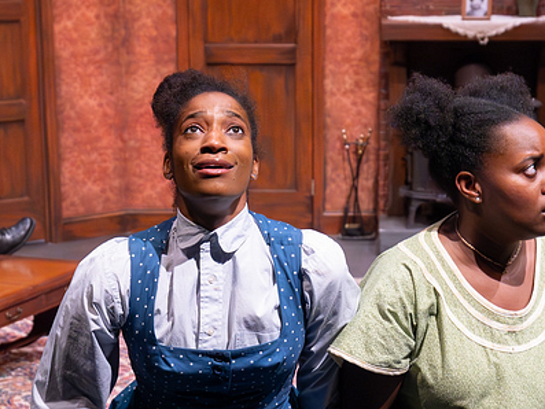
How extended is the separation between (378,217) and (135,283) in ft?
18.7

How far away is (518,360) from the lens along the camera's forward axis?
199cm

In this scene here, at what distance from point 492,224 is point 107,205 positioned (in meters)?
6.13

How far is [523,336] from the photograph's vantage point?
2.01 m

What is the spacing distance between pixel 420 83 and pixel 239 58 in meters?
5.68

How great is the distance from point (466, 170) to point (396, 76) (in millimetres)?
5729

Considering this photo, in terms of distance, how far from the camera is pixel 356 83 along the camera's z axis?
7.82 metres

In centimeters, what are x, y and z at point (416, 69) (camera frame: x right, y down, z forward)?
(92, -86, 784)

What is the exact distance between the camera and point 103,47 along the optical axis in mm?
7792

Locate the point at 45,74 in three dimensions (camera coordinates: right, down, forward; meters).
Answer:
(-1.39, -0.80, 7.58)

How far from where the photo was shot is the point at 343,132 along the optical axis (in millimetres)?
7866

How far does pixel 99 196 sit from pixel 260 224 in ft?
19.3

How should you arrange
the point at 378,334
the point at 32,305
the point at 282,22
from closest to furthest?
1. the point at 378,334
2. the point at 32,305
3. the point at 282,22

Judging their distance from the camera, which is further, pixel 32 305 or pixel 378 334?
pixel 32 305

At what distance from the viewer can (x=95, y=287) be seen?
203 centimetres

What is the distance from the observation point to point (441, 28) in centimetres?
745

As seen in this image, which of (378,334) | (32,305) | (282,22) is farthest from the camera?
(282,22)

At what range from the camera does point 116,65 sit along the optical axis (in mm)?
7873

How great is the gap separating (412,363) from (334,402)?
0.23 meters

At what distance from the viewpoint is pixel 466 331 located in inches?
78.5

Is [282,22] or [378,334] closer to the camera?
[378,334]

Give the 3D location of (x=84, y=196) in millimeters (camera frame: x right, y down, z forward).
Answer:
(-1209, -47, 7880)

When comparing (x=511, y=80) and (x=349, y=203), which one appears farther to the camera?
(x=349, y=203)
